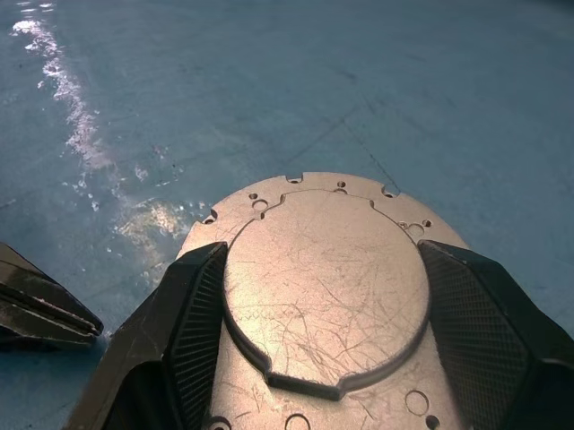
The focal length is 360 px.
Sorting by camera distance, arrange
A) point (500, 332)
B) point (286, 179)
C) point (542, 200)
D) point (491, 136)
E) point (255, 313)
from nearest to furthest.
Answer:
point (500, 332)
point (255, 313)
point (286, 179)
point (542, 200)
point (491, 136)

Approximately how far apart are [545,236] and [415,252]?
10.6 centimetres

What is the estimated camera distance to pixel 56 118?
0.21 m

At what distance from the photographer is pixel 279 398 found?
0.08m

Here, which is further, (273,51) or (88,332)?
(273,51)

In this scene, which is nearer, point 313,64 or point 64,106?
point 64,106

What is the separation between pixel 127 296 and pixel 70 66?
200mm

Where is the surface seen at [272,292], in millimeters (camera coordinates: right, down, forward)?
(-3, 20, 93)

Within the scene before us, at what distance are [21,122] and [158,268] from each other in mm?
142

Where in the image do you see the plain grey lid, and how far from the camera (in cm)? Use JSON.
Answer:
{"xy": [323, 286], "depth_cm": 9.3}

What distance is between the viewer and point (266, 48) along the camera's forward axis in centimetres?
27.6

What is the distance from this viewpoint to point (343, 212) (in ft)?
0.36

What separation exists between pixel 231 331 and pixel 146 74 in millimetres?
217

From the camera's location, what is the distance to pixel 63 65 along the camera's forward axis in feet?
0.82

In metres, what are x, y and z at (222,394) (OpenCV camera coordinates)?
(-0.014, 0.041, 0.081)

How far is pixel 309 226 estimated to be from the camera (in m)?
0.11

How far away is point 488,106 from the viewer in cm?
23.4

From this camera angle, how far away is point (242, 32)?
0.964 ft
